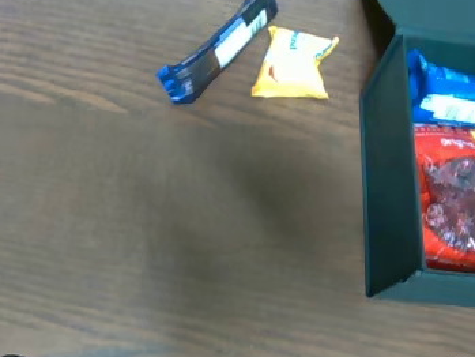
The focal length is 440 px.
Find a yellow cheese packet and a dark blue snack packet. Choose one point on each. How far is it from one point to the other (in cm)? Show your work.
Yellow cheese packet: at (290, 79), depth ~ 36.5 cm
Dark blue snack packet: at (184, 76), depth ~ 35.5 cm
Offset across the image ~ 8.7 cm
Depth offset = 36.5 - 35.5 = 1.0 cm
Total distance = sqrt(offset across the image**2 + depth offset**2) = sqrt(8.7**2 + 1.0**2) = 8.8 cm
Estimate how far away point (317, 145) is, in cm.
37.2
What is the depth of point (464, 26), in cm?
33.2
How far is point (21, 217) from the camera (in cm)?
32.9
